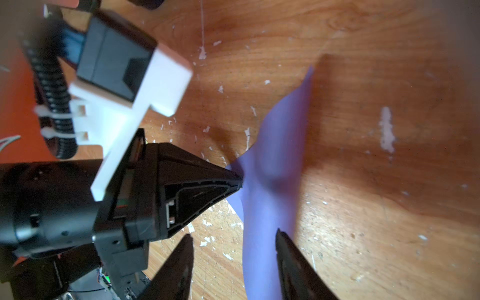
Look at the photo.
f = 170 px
- Is the purple paper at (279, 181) at a distance of less than 3 cm from the tips of the gripper fingers?
- no
